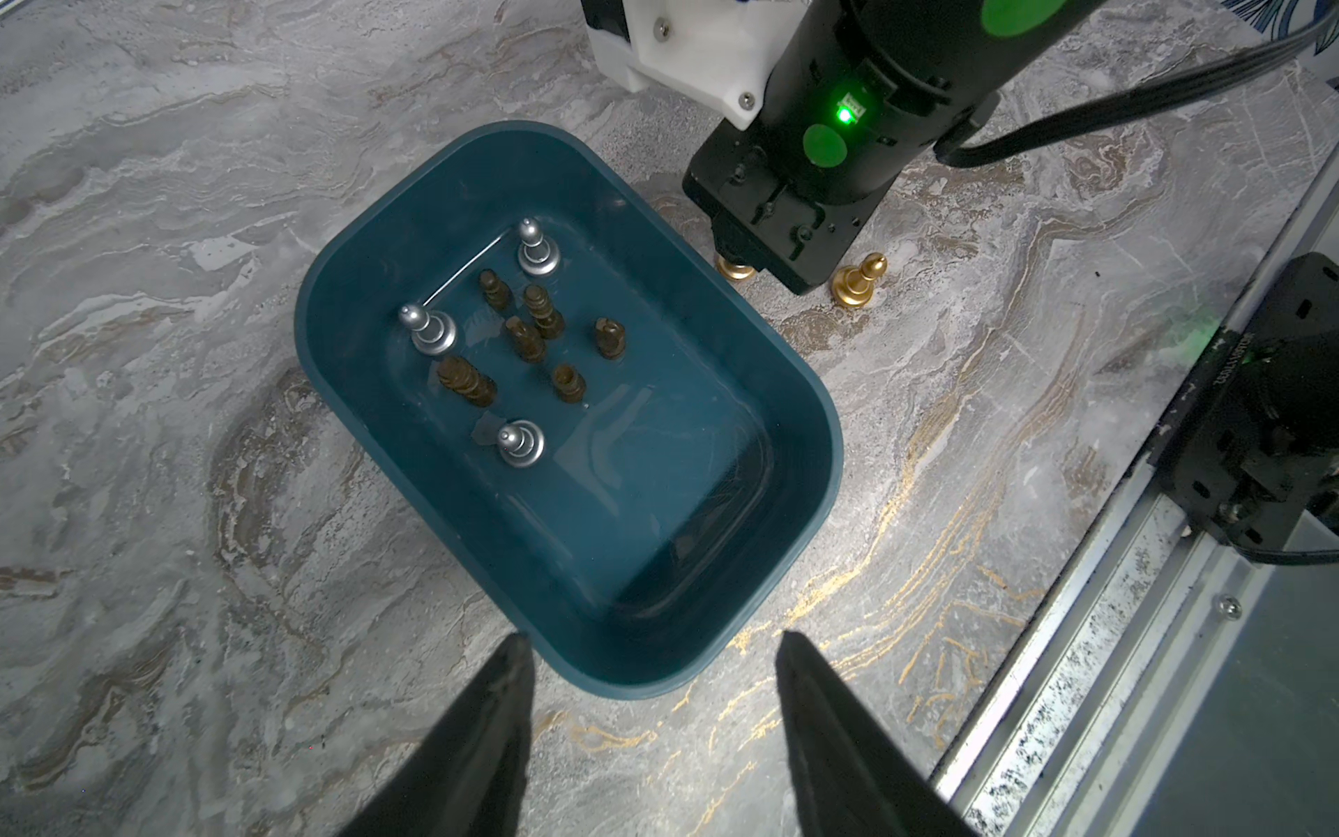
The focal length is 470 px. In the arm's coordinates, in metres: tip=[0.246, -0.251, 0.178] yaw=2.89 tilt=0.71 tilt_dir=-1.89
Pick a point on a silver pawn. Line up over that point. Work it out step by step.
Silver pawn: pixel (429, 326)
Where the gripper would land: (643, 572)
Offset right in the image ≈ -0.118 m
Offset up in the image ≈ 0.122 m
Image right, in the arm's axes = (cos(yaw), sin(yaw)) = (cos(2.89), sin(2.89)) = (-0.969, 0.249)
Image up, in the arm's axes = (-sin(yaw), cos(yaw)) = (-0.249, -0.969)
Move = offset right × image right + offset up × image up = -0.118 × (-0.969, 0.249) + 0.122 × (-0.249, -0.969) = (0.084, -0.148) m
Target = tip + move = (0.246, -0.251) + (0.084, -0.148) = (0.330, -0.399) m
Distance to move = √(0.084² + (-0.148)²) = 0.170 m
Lined up before moving (within 0.02 m)? 0.170 ≥ 0.02, so no
